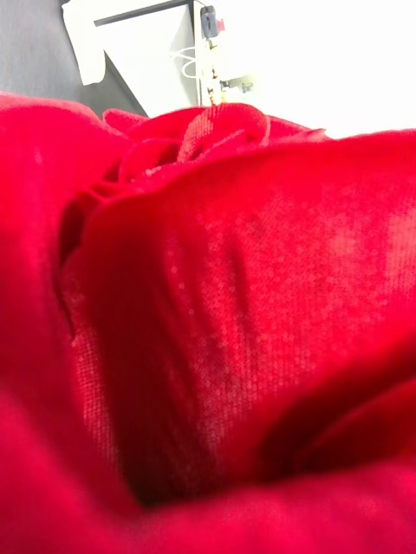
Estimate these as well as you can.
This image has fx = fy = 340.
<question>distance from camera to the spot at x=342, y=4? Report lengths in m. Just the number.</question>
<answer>1.85</answer>
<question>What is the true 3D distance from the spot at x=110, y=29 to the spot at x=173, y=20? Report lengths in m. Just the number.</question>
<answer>0.38</answer>
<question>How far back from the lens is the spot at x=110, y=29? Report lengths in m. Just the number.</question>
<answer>1.95</answer>
